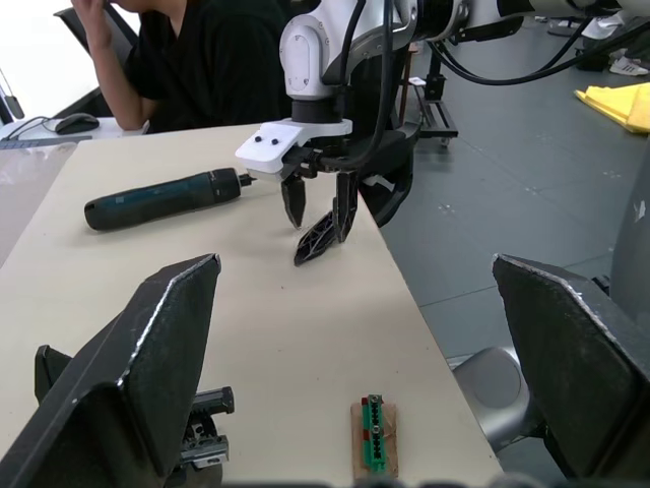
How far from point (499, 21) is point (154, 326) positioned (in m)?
0.335

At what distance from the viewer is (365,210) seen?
17.90 inches

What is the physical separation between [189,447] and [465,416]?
0.582 ft

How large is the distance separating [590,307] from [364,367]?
0.809ft

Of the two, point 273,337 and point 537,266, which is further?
point 273,337

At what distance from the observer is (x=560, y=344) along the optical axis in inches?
2.89

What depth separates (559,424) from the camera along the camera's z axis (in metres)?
0.074

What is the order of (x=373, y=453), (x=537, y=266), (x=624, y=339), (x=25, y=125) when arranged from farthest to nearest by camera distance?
1. (x=25, y=125)
2. (x=373, y=453)
3. (x=537, y=266)
4. (x=624, y=339)

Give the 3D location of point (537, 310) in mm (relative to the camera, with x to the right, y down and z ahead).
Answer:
(43, 14, 80)

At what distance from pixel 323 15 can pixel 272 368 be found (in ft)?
0.910

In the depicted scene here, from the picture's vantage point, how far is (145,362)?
0.205ft

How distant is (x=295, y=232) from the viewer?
430mm

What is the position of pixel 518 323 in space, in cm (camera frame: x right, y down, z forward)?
(4.4, 1.9, 8.8)

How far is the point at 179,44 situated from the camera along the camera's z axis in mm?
857

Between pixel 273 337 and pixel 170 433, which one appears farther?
pixel 273 337

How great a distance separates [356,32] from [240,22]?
0.576m

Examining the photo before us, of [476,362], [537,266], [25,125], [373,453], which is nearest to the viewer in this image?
[537,266]

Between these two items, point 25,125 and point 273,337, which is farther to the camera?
point 25,125

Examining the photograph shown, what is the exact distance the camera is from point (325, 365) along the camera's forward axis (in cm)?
30.3

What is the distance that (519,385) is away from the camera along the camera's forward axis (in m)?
0.406

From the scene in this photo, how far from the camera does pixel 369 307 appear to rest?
34.8 centimetres

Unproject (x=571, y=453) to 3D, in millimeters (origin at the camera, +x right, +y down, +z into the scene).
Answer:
(45, 39, 71)

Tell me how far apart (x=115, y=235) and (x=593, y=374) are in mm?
456
